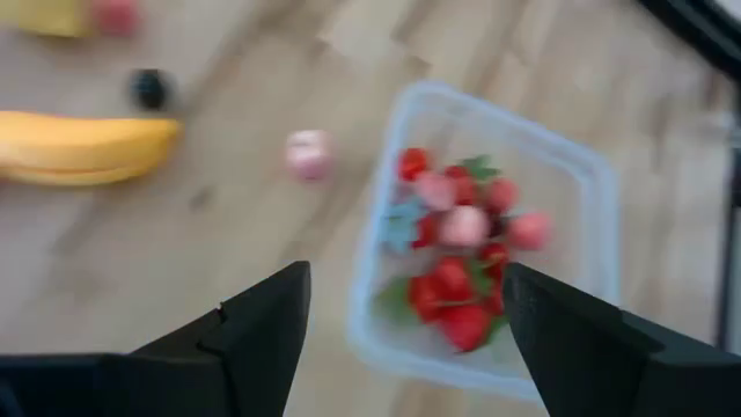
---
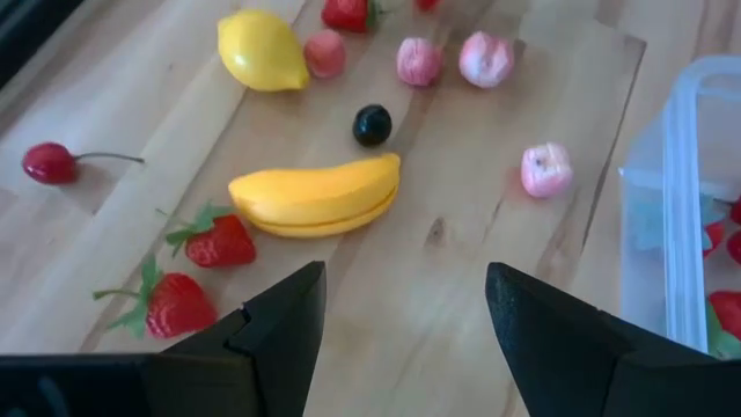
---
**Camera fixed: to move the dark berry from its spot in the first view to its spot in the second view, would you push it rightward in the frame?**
yes

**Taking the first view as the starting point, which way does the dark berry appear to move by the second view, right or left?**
right

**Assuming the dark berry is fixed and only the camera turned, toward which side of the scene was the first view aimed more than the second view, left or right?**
right

